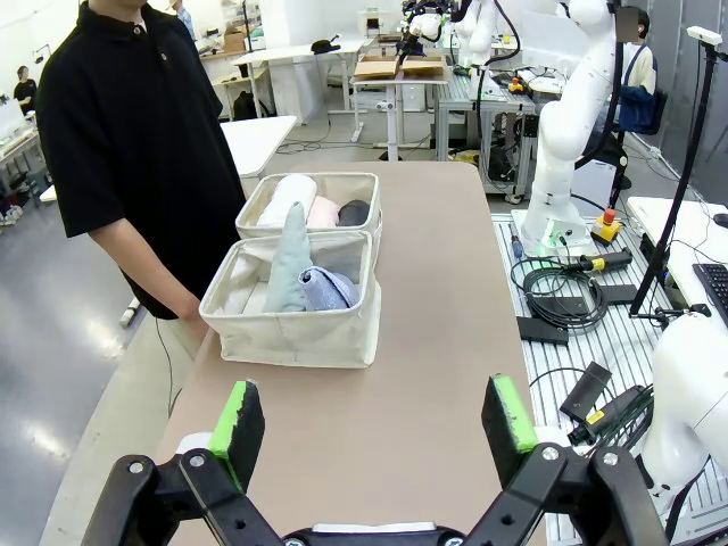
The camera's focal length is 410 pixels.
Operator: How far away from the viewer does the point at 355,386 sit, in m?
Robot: Roughly 0.659 m from the viewpoint.
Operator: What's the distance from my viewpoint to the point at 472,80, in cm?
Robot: I'd say 236.6 cm.
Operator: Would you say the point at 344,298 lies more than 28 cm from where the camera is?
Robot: Yes.
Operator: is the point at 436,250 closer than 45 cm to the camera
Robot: No.
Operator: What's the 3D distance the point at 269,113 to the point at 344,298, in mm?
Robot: Close to 4247 mm.
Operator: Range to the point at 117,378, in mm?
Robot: It's 1772 mm away.
